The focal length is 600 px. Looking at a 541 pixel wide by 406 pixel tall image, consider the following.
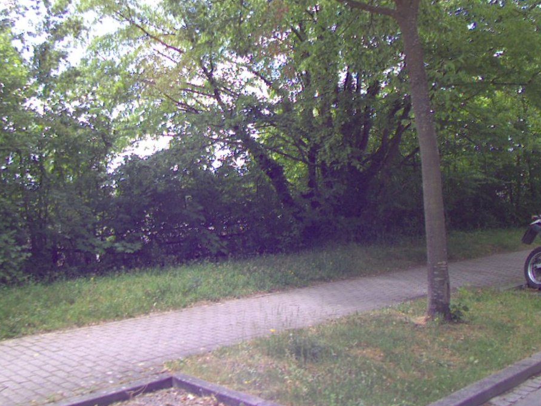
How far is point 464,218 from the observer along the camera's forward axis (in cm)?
1871

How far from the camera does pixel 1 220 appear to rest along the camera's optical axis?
355 inches

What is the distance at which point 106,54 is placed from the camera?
1489 centimetres

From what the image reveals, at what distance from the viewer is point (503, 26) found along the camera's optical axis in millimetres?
11271

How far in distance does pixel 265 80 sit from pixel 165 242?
17.8ft

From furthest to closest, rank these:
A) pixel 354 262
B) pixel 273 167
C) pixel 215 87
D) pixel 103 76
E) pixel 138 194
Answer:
pixel 273 167 > pixel 215 87 > pixel 103 76 > pixel 138 194 > pixel 354 262

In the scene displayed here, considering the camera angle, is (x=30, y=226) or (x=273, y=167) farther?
(x=273, y=167)

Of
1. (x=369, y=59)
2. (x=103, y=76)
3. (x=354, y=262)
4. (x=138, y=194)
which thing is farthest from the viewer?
(x=103, y=76)

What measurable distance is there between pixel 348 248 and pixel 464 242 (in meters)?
2.97

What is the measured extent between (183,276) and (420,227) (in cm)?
881

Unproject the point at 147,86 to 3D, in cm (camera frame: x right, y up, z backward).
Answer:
(-298, 273, -1419)

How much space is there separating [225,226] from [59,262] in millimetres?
4534

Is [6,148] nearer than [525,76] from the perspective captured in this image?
Yes

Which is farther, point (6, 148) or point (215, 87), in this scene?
point (215, 87)

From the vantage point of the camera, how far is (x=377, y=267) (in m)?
10.8

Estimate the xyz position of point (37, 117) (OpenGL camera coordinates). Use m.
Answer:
(-3.91, 1.39, -9.56)

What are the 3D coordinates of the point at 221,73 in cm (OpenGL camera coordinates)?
(-123, 310, -1476)

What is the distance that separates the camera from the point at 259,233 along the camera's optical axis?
13.2m

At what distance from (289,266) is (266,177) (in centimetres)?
681

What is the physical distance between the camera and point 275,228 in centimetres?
1377

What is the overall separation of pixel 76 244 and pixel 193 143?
9.93 ft

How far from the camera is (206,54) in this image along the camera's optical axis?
11.6 m

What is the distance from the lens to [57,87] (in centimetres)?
1245
